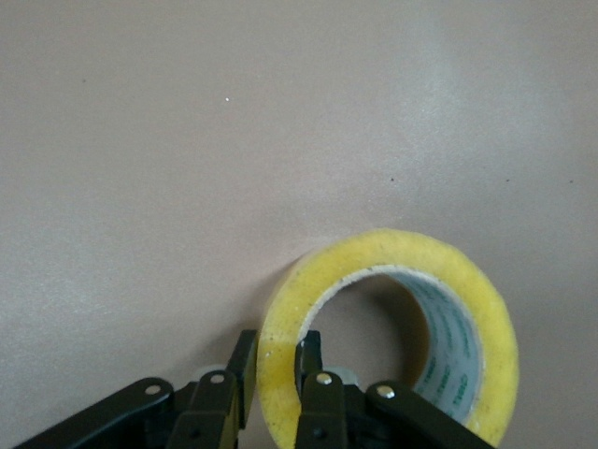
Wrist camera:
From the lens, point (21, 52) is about 17.8 cm away.
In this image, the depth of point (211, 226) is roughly 18.7 cm.
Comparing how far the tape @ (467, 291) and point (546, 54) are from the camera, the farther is point (546, 54).
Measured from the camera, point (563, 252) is 22.2 cm away.
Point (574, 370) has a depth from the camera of 21.4 cm.
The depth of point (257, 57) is 20.1 cm.
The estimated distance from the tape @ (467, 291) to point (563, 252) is 11.5 cm.
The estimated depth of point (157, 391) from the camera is 10.8 cm.
